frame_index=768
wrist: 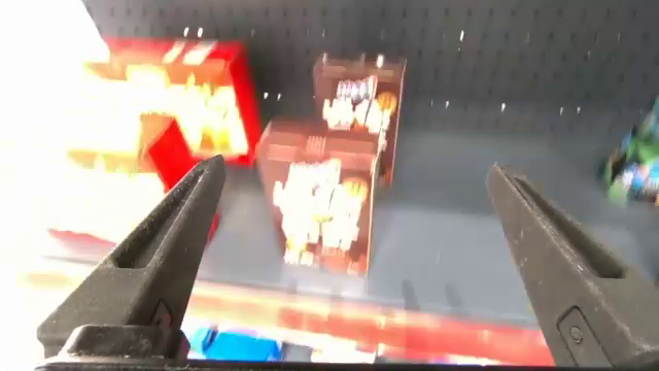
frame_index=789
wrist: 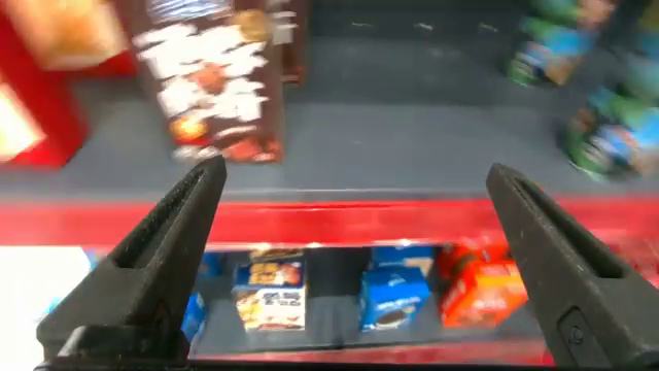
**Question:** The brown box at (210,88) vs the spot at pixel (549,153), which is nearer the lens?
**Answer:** the brown box at (210,88)

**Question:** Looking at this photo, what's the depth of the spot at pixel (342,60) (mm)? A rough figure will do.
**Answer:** 423 millimetres

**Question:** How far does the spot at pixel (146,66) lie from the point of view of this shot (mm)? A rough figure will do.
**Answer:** 230 millimetres

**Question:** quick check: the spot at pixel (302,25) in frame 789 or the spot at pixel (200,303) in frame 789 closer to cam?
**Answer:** the spot at pixel (302,25) in frame 789

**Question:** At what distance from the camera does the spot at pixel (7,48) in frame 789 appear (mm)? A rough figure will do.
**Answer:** 229 millimetres

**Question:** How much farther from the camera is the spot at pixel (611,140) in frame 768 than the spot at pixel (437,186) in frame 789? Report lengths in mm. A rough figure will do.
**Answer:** 144 millimetres

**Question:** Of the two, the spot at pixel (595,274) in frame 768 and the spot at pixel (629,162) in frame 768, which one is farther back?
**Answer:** the spot at pixel (629,162) in frame 768

